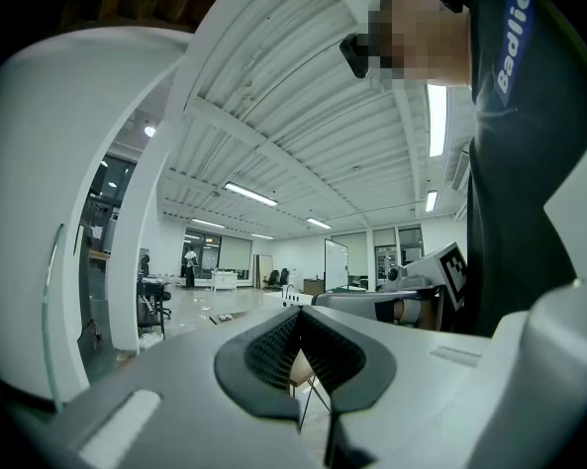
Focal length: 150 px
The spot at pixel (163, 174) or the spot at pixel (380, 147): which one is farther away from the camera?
spot at pixel (163, 174)
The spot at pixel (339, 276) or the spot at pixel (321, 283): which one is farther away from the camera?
spot at pixel (321, 283)
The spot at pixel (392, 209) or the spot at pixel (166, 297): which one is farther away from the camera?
spot at pixel (392, 209)
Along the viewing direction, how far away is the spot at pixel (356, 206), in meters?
3.84
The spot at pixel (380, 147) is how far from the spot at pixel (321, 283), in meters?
4.70
